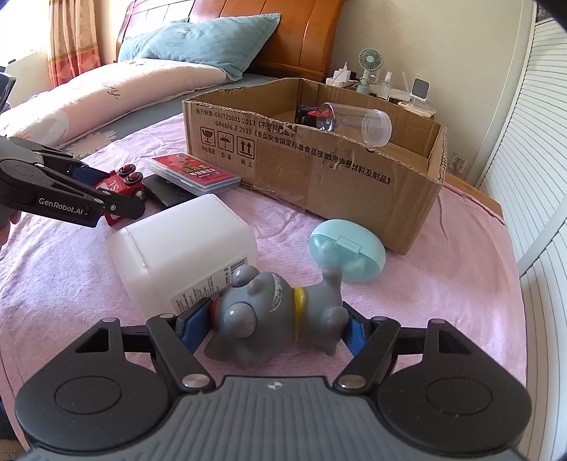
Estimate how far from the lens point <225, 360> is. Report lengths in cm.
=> 11.4 centimetres
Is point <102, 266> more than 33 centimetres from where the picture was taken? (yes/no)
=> no
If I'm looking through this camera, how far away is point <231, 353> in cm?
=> 11.1 centimetres
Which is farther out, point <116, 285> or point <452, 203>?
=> point <452, 203>
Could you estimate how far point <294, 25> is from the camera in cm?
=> 85.6 centimetres
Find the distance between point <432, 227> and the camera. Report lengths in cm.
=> 24.5 centimetres
